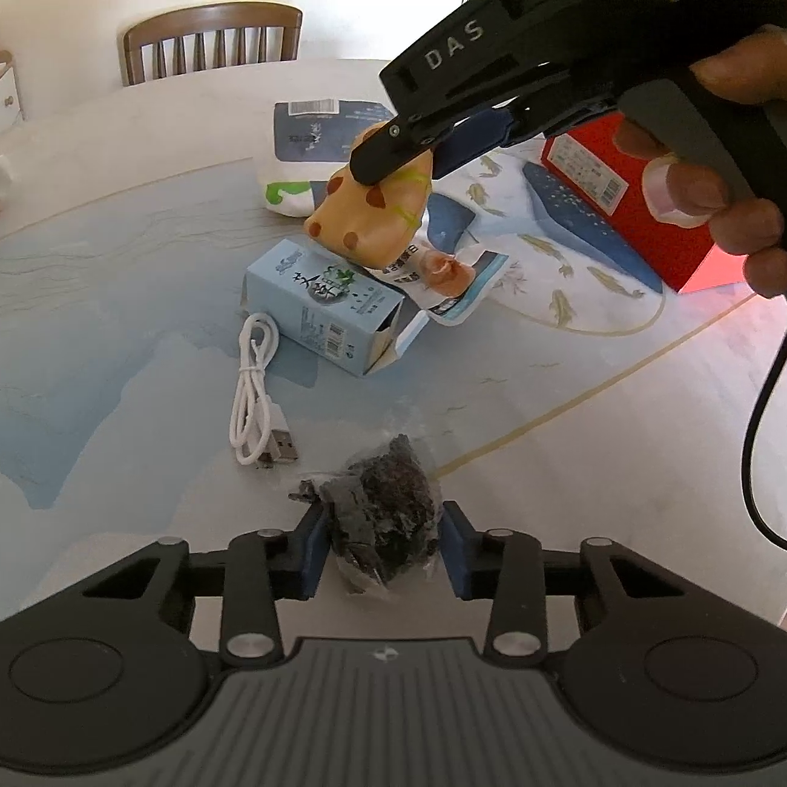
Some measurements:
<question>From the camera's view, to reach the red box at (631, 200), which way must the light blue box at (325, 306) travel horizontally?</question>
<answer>right</answer>
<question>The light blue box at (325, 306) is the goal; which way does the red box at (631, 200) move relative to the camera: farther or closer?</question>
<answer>closer</answer>
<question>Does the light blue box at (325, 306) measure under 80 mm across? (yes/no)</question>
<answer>Yes.</answer>
